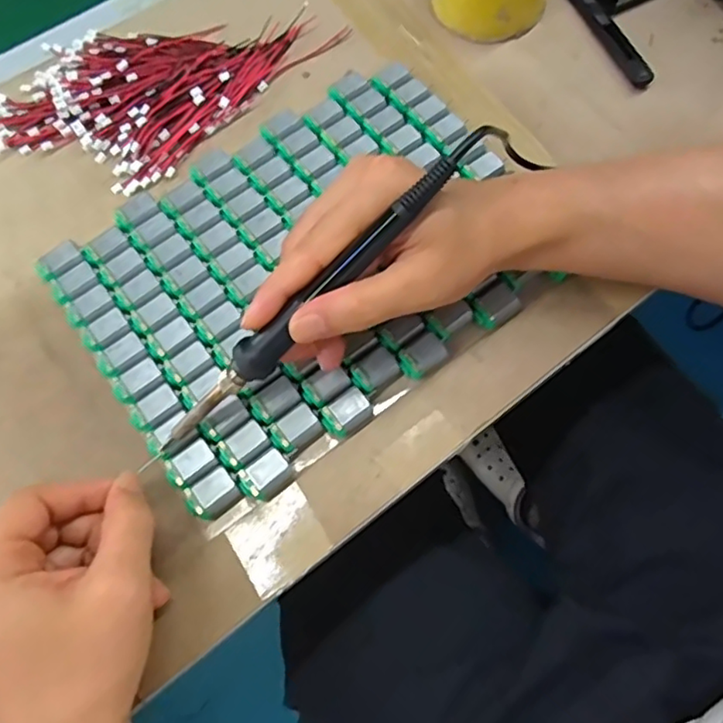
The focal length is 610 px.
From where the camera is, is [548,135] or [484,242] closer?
[484,242]

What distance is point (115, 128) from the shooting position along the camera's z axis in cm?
41.3

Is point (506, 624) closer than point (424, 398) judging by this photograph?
No

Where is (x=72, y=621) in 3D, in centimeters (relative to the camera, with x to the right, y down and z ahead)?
(-11.6, 10.4, 26.0)

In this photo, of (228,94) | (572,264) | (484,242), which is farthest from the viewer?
(228,94)

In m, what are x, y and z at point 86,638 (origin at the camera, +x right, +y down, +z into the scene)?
(-0.111, 0.111, 0.262)

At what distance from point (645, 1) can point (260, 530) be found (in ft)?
1.482

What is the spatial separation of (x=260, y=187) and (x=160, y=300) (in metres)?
0.094

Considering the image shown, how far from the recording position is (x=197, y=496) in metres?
0.330

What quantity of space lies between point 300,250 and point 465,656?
0.297 m

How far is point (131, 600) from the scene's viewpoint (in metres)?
0.274

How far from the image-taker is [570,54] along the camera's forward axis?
1.390 ft

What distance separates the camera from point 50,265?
1.241 feet

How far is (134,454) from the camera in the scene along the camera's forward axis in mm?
352

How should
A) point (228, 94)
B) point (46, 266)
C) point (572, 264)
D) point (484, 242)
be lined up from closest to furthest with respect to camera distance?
1. point (484, 242)
2. point (572, 264)
3. point (46, 266)
4. point (228, 94)

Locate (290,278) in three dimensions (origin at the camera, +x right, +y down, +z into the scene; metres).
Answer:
(-0.033, -0.040, 0.287)

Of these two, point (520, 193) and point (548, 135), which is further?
point (548, 135)

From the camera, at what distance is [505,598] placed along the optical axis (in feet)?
1.434

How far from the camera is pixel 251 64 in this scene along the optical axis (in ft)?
1.401

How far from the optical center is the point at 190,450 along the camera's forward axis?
33.8 centimetres

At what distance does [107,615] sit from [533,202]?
27.2 centimetres

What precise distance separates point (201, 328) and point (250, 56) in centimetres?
21.2

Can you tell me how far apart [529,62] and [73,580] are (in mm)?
422
